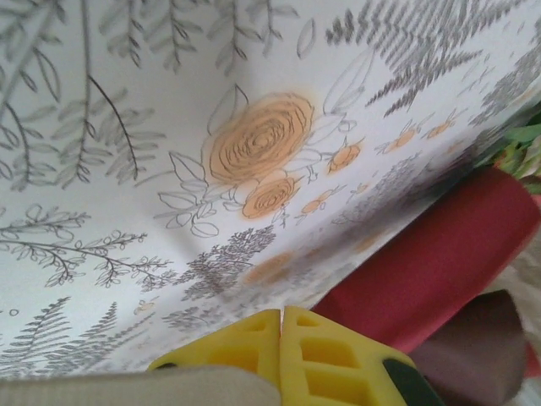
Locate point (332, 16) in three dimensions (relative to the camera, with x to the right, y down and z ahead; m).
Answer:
(0.014, -0.046, 0.080)

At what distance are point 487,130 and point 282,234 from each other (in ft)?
0.616

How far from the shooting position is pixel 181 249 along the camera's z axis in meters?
0.140

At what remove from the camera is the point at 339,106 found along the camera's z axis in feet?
0.376

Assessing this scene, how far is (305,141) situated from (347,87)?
2.4 cm

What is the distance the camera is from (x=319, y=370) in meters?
0.061

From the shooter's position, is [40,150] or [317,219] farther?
[317,219]

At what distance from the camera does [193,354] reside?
0.067 metres

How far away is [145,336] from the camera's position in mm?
216

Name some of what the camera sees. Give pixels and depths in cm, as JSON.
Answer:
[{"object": "red paper", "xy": [439, 255], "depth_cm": 24.3}]

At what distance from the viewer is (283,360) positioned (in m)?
0.064

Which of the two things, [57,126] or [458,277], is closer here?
[57,126]

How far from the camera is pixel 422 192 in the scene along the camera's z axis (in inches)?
12.30

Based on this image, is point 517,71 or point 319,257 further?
point 319,257

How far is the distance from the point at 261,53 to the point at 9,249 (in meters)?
0.082

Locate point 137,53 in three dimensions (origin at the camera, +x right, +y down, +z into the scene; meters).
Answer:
(-0.026, -0.028, 0.062)

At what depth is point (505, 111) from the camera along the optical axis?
235 millimetres

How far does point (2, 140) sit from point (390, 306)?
0.781 feet
